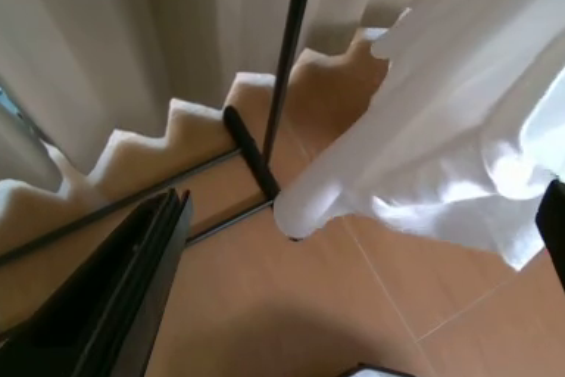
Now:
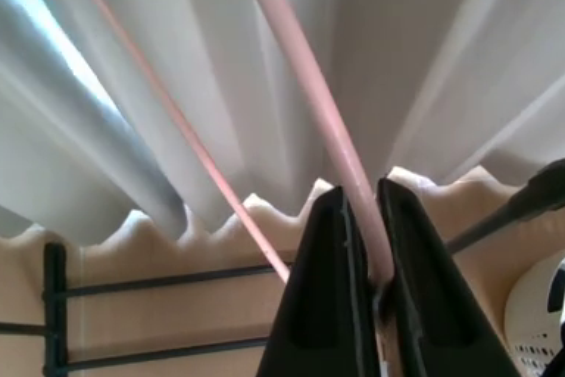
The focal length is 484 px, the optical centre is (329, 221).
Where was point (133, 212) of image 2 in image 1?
[1, 183]
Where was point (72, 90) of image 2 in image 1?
out of view
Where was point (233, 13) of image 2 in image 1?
out of view
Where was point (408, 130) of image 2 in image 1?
[225, 4]
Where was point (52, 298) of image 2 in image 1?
out of view
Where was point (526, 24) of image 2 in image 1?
out of view
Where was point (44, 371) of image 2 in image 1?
out of view
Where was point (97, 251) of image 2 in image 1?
out of view
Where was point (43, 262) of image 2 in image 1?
out of view
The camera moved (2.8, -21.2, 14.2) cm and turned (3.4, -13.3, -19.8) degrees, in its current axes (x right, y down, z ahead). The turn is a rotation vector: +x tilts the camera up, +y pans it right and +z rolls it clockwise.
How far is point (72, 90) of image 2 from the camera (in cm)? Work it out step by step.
In image 1: out of view, so can't triangulate
Estimated depth ≈ 54.6 cm
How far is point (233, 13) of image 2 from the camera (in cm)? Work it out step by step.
In image 1: out of view, so can't triangulate
Estimated depth ≈ 48.3 cm
